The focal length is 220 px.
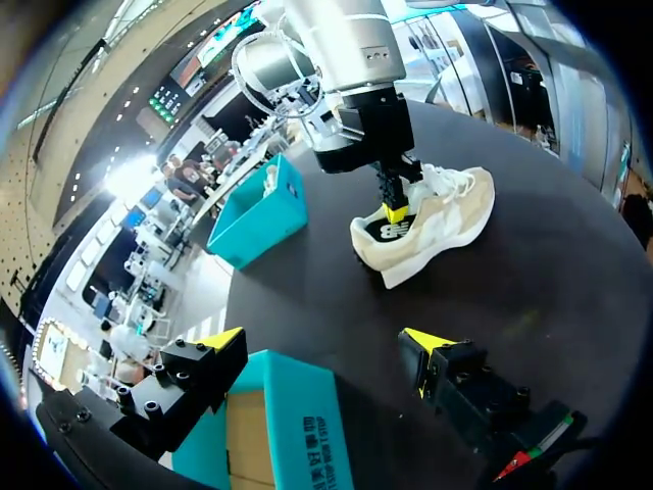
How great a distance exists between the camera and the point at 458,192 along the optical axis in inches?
10.71

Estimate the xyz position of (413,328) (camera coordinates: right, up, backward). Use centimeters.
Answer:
(13.1, -11.4, -28.2)

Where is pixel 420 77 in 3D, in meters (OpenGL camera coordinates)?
(1.925, 3.448, -2.936)

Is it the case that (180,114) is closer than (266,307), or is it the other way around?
(266,307)

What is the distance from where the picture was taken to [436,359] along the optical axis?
0.222 ft

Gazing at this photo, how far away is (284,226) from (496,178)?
55.3cm

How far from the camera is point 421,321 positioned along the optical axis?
28.0cm

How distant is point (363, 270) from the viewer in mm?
401

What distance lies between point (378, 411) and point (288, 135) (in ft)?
11.78

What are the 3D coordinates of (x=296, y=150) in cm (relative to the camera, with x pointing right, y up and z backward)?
(-34.3, 122.7, -245.0)

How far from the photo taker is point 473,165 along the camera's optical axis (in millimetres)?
375

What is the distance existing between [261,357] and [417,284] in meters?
0.25

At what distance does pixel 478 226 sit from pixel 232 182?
2454 millimetres

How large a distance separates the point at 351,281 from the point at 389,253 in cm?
12.7

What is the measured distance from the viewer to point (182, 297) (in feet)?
10.74

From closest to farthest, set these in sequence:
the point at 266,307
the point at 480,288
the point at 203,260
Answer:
the point at 480,288, the point at 266,307, the point at 203,260

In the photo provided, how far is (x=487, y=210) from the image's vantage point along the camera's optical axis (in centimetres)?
27.7

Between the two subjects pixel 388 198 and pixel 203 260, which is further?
pixel 203 260

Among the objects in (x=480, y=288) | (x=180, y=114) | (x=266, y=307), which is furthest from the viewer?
(x=180, y=114)

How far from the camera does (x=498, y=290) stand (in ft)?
0.75

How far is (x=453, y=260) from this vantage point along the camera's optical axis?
0.30 m

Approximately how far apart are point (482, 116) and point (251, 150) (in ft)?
10.37

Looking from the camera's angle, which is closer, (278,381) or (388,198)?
(278,381)
